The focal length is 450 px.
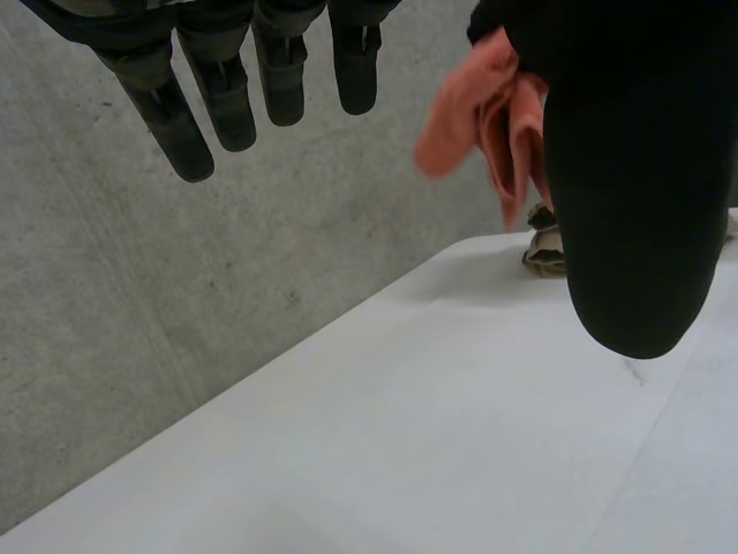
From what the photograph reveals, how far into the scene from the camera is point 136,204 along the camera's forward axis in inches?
23.94

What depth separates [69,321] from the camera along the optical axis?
0.560 metres

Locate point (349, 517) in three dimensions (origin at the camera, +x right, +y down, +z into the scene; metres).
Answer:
(-0.016, 0.181, 0.345)

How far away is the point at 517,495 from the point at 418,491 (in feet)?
0.246

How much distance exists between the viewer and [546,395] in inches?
15.66

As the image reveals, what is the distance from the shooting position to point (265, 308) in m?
0.727

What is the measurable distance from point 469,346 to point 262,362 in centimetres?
35.2

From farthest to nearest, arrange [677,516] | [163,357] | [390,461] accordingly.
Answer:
1. [163,357]
2. [390,461]
3. [677,516]

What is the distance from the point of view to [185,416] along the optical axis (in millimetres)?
646

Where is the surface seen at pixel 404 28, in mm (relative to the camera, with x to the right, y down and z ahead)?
(69, -516, 918)

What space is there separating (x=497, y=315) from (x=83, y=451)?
0.553 meters

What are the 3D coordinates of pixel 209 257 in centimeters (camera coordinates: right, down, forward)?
(-23.9, -3.4, 67.1)

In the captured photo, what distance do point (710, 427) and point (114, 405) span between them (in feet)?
2.097

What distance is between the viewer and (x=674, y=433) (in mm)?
313

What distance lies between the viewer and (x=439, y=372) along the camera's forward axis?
0.498 meters

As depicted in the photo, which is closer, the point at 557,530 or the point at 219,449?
the point at 557,530

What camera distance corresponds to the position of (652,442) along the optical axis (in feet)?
1.025

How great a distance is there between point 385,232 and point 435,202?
0.520 feet

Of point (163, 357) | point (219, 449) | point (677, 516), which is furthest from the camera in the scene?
point (163, 357)

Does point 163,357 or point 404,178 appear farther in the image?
point 404,178

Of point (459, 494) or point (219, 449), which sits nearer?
point (459, 494)

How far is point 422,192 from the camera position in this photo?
0.950 m
